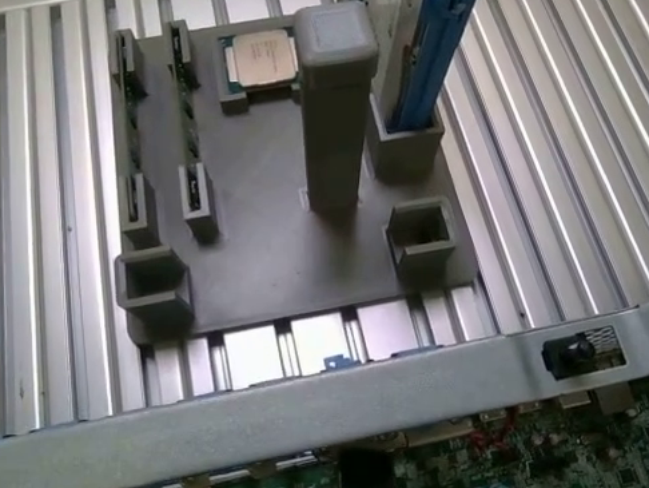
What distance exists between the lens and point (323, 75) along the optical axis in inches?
8.13

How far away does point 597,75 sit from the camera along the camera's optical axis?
373mm

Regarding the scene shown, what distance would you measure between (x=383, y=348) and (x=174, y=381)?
0.119 m

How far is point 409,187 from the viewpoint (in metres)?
0.333

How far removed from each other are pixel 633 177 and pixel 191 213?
279mm

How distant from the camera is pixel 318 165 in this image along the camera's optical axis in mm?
278

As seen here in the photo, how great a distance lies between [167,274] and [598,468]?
0.245 m

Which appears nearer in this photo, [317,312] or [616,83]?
[317,312]

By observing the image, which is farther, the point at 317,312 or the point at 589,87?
the point at 589,87

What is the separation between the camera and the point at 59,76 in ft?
1.221

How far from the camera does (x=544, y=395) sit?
0.400 ft

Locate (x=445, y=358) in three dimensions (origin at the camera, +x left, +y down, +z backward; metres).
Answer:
(-0.029, 0.028, -0.124)

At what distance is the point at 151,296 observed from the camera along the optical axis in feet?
0.878

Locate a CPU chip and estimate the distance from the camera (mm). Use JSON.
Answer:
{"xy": [265, 60], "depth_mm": 355}

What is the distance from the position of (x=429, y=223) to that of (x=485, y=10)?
0.200 metres

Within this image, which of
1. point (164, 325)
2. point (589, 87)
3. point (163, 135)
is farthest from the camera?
point (589, 87)

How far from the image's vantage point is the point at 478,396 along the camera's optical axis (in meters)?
0.121

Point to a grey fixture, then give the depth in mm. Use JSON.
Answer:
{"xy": [274, 223], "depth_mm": 322}

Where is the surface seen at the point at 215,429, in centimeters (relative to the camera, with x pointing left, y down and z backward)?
(2.5, 4.3, -11.8)
